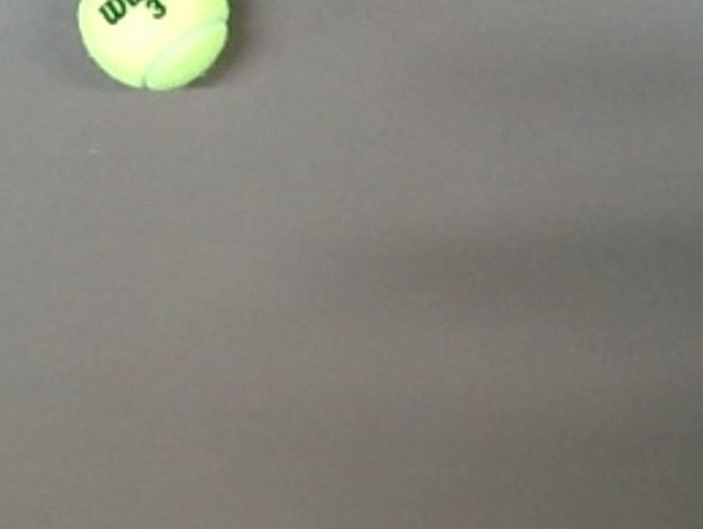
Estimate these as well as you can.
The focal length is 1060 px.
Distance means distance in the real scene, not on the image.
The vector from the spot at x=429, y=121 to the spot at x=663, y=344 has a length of seven inches.
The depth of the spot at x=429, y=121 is twenty-one inches.
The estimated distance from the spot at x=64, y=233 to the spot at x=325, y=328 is six inches.
